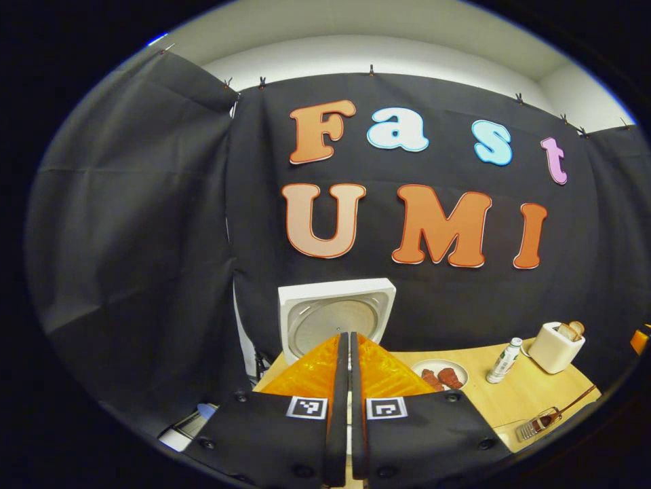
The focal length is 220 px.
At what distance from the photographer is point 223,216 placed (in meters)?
0.85

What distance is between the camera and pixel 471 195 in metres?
0.58

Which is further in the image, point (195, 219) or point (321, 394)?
point (195, 219)

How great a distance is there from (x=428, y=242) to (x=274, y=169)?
66.1 centimetres

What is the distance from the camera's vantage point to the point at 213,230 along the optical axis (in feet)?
2.61

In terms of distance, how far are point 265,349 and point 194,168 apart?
0.97 m

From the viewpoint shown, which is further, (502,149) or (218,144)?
(218,144)

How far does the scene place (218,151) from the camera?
77.4 cm

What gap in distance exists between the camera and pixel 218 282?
79.8 centimetres

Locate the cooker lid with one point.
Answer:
(336, 318)

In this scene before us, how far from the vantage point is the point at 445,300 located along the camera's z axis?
2.169ft

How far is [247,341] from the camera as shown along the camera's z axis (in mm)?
947

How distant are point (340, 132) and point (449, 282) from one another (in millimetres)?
741

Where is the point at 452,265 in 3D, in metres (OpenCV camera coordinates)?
(0.431, 0.084, 0.644)

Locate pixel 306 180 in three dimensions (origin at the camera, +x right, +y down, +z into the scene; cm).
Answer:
(-7.3, -27.0, 77.5)

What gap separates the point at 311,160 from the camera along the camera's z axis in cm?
75.8

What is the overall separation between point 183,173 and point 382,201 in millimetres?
712

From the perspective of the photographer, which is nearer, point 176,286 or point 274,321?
point 176,286
